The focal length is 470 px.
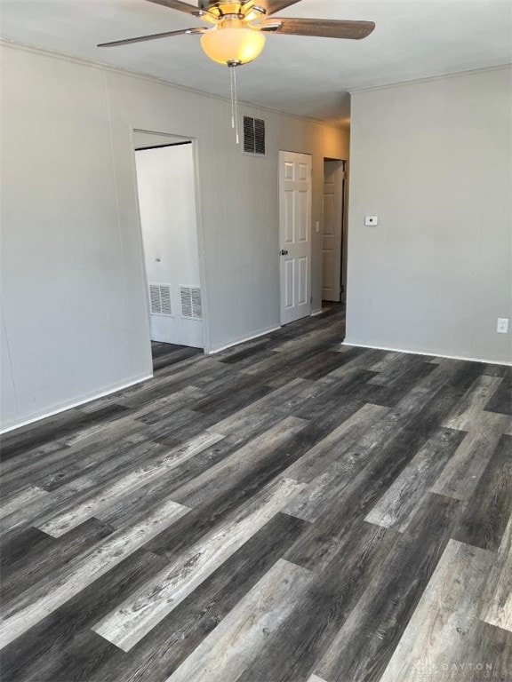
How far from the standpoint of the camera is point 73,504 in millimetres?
2447

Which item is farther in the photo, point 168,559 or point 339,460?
point 339,460

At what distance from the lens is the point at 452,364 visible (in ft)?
14.5

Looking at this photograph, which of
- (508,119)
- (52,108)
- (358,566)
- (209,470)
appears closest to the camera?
(358,566)

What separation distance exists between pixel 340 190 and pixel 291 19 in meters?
5.14

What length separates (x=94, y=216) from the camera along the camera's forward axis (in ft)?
12.1

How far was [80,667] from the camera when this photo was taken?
5.14 feet

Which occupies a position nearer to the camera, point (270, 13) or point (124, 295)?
point (270, 13)

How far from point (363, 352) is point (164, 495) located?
299cm

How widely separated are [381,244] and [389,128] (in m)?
1.09

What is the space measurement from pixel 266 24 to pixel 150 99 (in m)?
2.16

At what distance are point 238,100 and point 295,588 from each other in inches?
178

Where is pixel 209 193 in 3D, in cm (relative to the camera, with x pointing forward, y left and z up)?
(473, 47, 148)

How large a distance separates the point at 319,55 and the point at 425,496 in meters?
3.08

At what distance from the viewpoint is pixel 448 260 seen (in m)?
4.46

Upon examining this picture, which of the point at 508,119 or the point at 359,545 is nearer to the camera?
the point at 359,545

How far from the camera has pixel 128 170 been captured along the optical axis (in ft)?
12.8

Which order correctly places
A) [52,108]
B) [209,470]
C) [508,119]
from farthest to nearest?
[508,119] > [52,108] > [209,470]

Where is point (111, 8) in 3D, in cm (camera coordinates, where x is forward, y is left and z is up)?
(259, 79, 182)

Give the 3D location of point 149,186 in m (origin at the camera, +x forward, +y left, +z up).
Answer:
(5.11, 1.15, 1.66)

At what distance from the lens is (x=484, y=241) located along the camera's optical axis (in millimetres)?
4262

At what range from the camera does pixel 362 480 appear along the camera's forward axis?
2588 millimetres

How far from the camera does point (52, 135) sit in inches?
131
